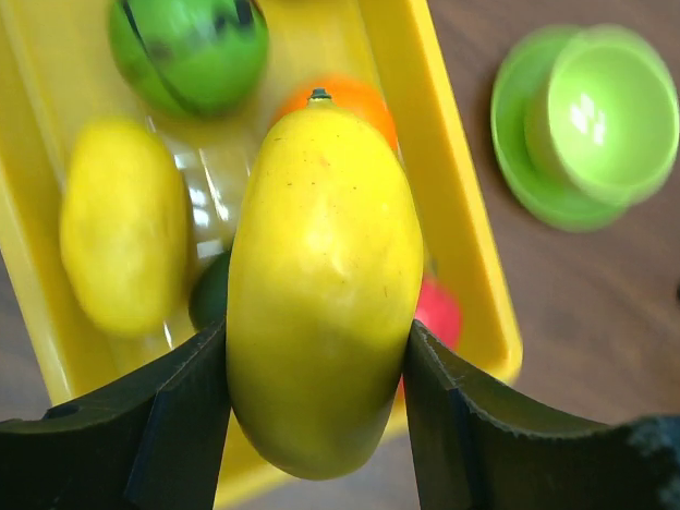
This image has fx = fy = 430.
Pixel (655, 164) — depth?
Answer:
about 29.2 centimeters
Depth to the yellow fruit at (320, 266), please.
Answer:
about 10.2 centimeters
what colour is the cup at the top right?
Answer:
light green
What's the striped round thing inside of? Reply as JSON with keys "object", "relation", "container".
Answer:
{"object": "striped round thing", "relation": "in", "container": "yellow tray"}
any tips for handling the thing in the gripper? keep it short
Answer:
grip both sides evenly, don't squeeze too hard
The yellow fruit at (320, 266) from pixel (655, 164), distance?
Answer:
about 30.3 centimeters
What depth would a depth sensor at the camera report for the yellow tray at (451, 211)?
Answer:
about 26.7 centimeters
